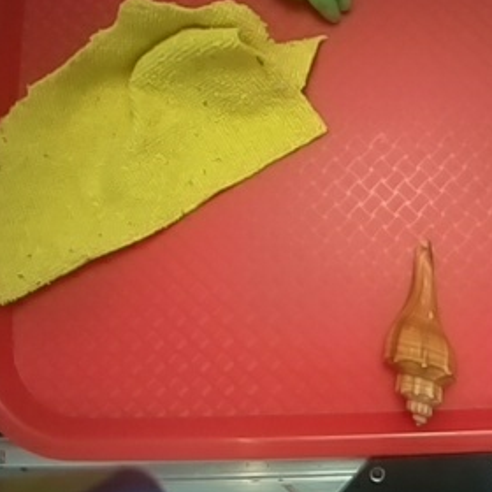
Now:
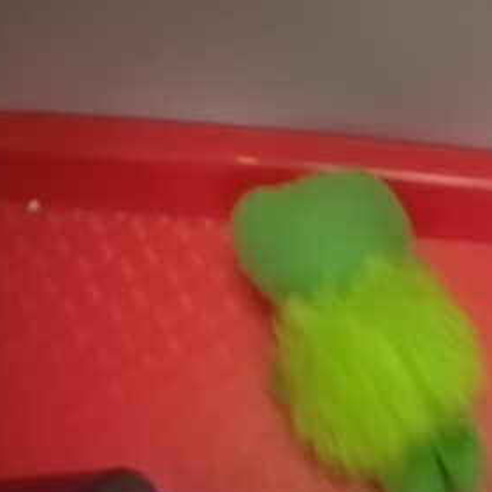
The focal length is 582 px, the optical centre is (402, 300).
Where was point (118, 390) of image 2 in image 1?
out of view
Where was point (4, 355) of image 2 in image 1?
out of view
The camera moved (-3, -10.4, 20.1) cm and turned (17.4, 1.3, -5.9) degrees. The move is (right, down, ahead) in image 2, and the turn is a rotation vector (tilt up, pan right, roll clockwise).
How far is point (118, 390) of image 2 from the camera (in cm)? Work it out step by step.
In image 1: out of view, so can't triangulate
Depth by eye ≈ 14.7 cm
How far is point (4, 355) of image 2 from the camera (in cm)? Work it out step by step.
In image 1: out of view, so can't triangulate
Depth by eye ≈ 14.7 cm
